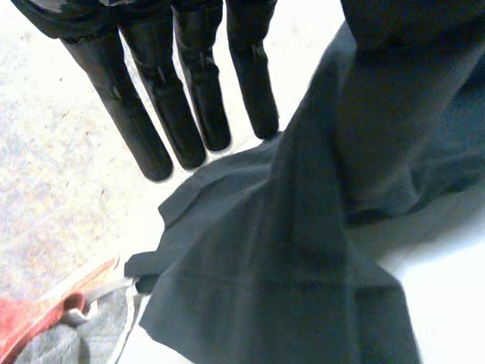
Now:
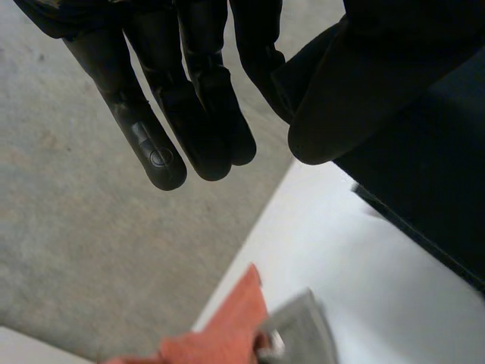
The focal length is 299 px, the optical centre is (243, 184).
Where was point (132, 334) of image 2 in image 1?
out of view
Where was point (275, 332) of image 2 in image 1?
[95, 303]
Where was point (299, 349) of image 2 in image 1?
[106, 318]
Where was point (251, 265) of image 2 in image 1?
[117, 254]
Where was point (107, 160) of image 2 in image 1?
[17, 109]
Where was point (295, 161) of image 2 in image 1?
hidden
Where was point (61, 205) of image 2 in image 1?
out of view
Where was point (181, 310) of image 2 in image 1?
[31, 280]
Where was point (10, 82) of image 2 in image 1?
out of view
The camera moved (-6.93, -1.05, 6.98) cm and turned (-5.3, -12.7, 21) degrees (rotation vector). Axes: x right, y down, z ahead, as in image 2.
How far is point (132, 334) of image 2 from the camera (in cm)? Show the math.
Match in image 1: out of view, so can't triangulate
Estimated depth: about 58.0 cm
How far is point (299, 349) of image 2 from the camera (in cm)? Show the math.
Match in image 1: (106, 318)
Lens distortion: small
With the camera's turn undone = (106, 318) rotated by (5.3, 12.7, -21) degrees = (228, 305)
Parallax in x = 228 - 299 = -71 px
Pixels from centre = 228 - 243 = -15 px
Depth = (focal length * move right - pixels from centre * move ahead) / parallax = (299 * (-6.93) - (-15) * 6.98) / (-71) = (-2072.07 - (-104.7)) / (-71) = -1967.37 / (-71) = 27.7 cm
